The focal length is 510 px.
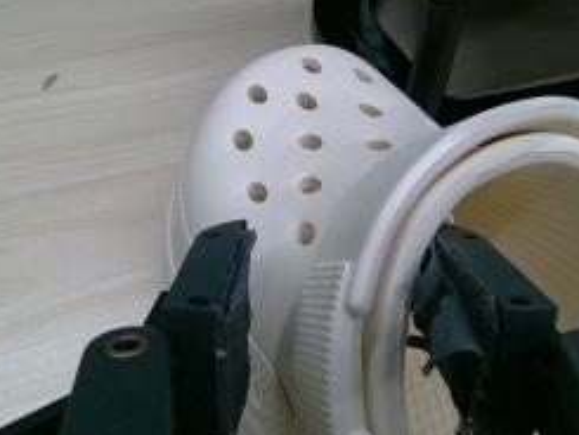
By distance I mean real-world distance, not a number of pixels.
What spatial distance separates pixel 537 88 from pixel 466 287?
233 mm

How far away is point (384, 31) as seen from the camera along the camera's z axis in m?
0.311

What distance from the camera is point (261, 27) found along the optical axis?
34.2 centimetres

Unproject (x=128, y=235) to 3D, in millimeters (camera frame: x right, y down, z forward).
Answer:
(-69, 8, 221)

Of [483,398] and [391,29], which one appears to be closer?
[483,398]

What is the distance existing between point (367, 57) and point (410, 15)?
8.3cm

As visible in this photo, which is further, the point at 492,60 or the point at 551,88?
the point at 492,60

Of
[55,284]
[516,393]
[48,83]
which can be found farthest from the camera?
[48,83]

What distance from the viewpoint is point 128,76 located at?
0.988 feet

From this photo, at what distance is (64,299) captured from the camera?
198 mm

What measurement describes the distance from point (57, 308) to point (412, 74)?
0.571 feet

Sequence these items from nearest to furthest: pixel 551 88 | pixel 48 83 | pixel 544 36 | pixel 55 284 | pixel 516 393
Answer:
1. pixel 516 393
2. pixel 55 284
3. pixel 551 88
4. pixel 48 83
5. pixel 544 36

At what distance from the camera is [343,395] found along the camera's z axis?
8.6cm

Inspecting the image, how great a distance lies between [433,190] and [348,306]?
27mm

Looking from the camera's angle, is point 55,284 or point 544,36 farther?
point 544,36

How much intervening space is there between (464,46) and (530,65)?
0.041 meters

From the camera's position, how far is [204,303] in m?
0.079

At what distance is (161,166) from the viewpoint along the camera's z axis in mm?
250

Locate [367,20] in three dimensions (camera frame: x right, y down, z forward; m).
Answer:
(0.048, -0.121, 0.320)

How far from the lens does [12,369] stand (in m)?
0.178

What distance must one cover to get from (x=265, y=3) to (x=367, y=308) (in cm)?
32.3

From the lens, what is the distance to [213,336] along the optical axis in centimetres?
7.5

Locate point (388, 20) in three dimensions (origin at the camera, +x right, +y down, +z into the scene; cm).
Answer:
(6.6, -13.1, 34.6)
